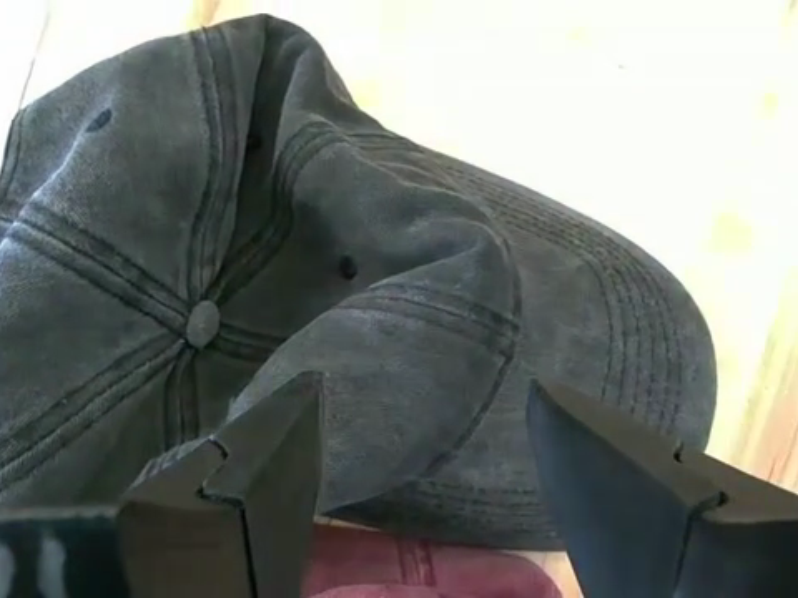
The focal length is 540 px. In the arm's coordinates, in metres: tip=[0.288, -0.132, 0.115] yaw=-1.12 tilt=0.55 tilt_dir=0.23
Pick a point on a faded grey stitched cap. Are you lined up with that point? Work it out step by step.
Faded grey stitched cap: at (263, 264)
Going straight down, the gripper lands at: (374, 402)
Offset right in the image ≈ -0.041 m
Offset up in the image ≈ 0.043 m
Image right, in the arm's axes = (cos(yaw), sin(yaw)) = (cos(-1.12), sin(-1.12)) = (0.436, -0.900)
Image up, in the arm's axes = (-sin(yaw), cos(yaw)) = (0.900, 0.436)
Move = offset right * image right + offset up * image up = -0.041 * (0.436, -0.900) + 0.043 * (0.900, 0.436) = (0.021, 0.056) m
Goal = tip + move = (0.288, -0.132) + (0.021, 0.056) = (0.309, -0.076) m
Length of the move = sqrt(0.021^2 + 0.056^2) = 0.060 m
Lined up (within 0.02 m)? 0.060 >= 0.02, so no
